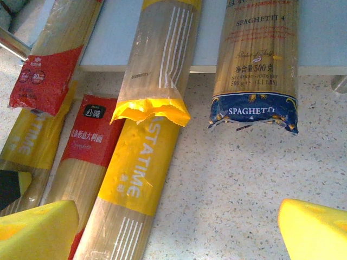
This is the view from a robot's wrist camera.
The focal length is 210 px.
[request] Find the depth of the blue-ended pack at (255,70).
a: 0.20 m
b: 0.10 m
[reply] a: 0.20 m
[request] Now find how far the blue-ended pack at (255,70) is from the spot at (12,218).
a: 0.20 m
b: 0.11 m
[reply] a: 0.20 m
[request] Quick one: depth of the spot at (129,186)?
a: 0.55 m
b: 0.27 m
[reply] b: 0.27 m
[request] Give the depth of the spot at (252,168) relative to the camera.
a: 0.26 m
b: 0.52 m
[reply] a: 0.26 m
[request] Estimate the camera's range to the spot at (128,215).
a: 0.14 m
b: 0.26 m
[reply] b: 0.26 m
[request] Camera-wise, the spot at (48,206) or the spot at (308,25), which is closer?
a: the spot at (48,206)
b: the spot at (308,25)
[reply] a: the spot at (48,206)
[request] Please report the distance between the lens and the spot at (150,102).
a: 0.42 m
b: 0.22 m
[reply] b: 0.22 m
[request] How far does the spot at (12,218) lie from the point of view of this shot?
a: 0.07 m
b: 0.02 m
c: 0.04 m
[reply] a: 0.07 m
